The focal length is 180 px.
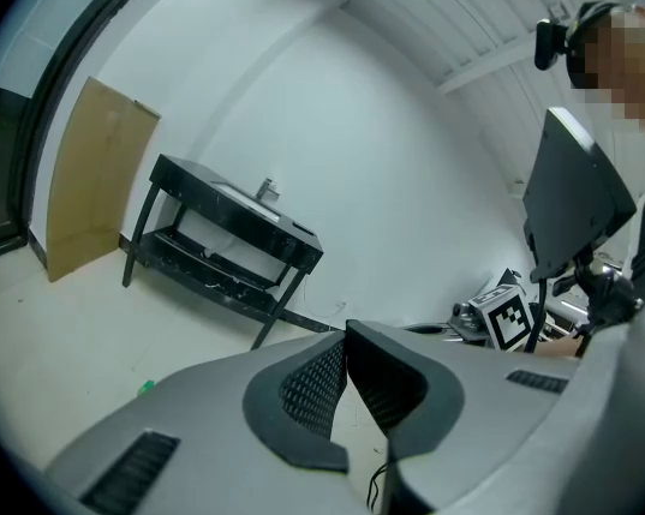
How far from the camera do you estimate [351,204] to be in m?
1.36

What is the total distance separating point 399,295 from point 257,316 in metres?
1.38

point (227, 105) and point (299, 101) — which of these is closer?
point (227, 105)

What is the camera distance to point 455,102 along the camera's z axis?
1.13m

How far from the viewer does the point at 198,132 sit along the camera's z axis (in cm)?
87.0

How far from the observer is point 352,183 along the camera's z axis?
1.31 meters

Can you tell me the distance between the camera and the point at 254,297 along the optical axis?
1.10 m

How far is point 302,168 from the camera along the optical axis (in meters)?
1.22

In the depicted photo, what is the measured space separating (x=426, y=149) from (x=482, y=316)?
169.7 cm

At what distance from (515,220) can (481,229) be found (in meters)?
1.02

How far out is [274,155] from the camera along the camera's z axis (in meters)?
1.16

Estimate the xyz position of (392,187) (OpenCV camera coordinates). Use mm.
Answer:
(575, -579, 1364)

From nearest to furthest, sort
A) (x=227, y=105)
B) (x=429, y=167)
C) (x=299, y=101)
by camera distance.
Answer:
(x=227, y=105) → (x=299, y=101) → (x=429, y=167)

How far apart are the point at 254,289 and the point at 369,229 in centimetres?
98.8

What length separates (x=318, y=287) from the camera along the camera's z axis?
156.6 centimetres

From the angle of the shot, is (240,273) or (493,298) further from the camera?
(240,273)

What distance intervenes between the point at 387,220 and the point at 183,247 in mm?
1536

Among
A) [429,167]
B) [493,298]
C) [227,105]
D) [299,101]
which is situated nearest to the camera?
[493,298]

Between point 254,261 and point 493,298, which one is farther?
point 254,261

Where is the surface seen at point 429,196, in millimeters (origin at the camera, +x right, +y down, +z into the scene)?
(987, -559, 1439)

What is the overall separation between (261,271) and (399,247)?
1212mm

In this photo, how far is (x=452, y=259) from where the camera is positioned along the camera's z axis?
175.1 centimetres

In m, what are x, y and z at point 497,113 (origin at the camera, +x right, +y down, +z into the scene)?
(1.701, -1.395, 0.944)
